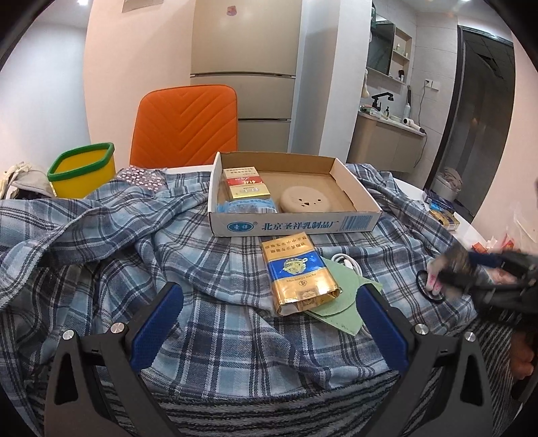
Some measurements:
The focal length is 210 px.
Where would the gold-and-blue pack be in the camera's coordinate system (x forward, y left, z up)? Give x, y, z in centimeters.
(17.3, -3.1, -5.2)
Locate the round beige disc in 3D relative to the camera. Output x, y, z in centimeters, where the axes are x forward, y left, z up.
(30.7, -4.5, 3.7)
